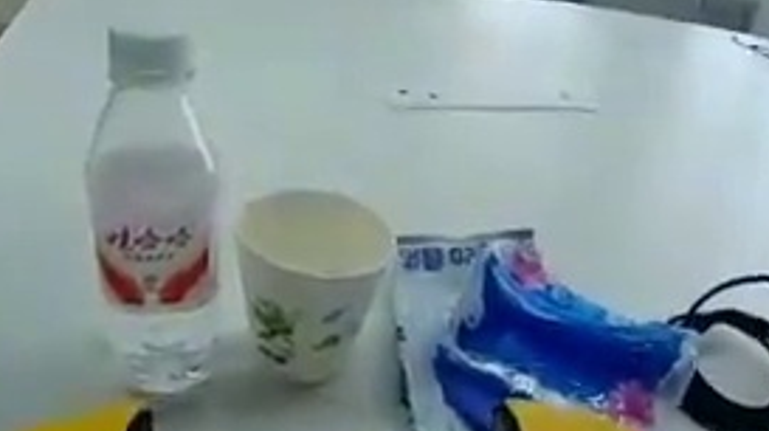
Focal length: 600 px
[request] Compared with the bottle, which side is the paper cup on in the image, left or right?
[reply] right
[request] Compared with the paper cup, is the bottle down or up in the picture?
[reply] up
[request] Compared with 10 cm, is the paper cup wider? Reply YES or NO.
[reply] NO
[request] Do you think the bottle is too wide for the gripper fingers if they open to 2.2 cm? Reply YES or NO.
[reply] YES
